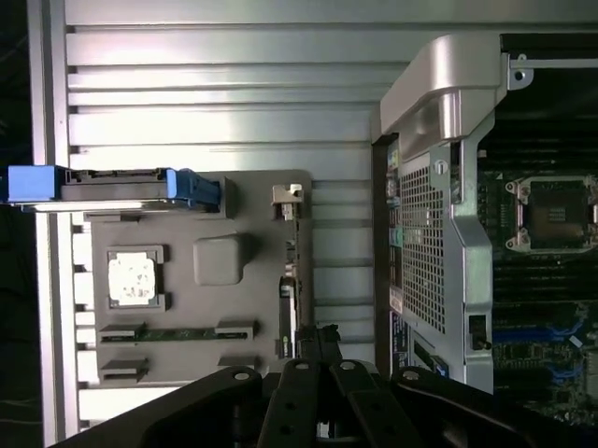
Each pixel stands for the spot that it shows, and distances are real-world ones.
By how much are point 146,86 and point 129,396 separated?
317mm

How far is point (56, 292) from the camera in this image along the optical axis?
0.373 m

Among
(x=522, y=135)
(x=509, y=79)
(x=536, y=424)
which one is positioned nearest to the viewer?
(x=536, y=424)

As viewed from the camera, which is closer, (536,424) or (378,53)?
(536,424)

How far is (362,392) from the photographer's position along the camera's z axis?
0.091 meters

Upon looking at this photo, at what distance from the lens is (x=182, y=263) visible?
0.366m

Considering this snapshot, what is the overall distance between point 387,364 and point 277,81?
0.987ft

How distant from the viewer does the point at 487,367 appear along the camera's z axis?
206mm

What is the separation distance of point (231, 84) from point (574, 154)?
0.344 meters

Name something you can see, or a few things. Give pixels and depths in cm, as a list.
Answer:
- gpu (288, 281): 30.0 cm
- holder (251, 201): 36.6 cm

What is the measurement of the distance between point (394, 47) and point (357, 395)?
14.40 inches

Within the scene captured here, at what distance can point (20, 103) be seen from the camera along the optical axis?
1212mm

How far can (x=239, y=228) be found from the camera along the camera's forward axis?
366mm

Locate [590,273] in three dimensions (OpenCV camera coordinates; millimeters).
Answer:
(288, 44, 358)

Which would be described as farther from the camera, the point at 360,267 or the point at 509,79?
the point at 360,267

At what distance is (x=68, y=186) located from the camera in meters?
0.214

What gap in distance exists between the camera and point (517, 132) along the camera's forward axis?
0.353 metres

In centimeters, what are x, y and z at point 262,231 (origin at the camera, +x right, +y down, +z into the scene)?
(-3.6, 0.3, 36.7)
